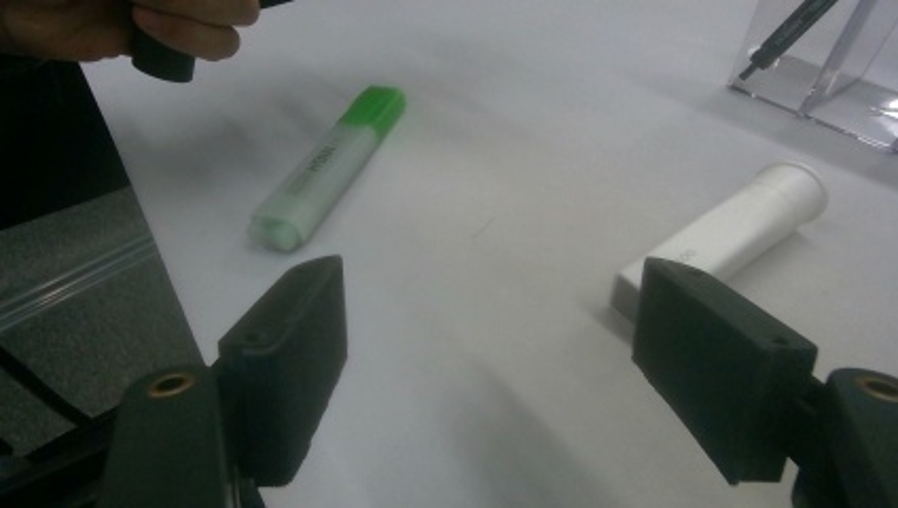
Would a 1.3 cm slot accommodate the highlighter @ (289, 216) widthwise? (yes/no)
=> No.
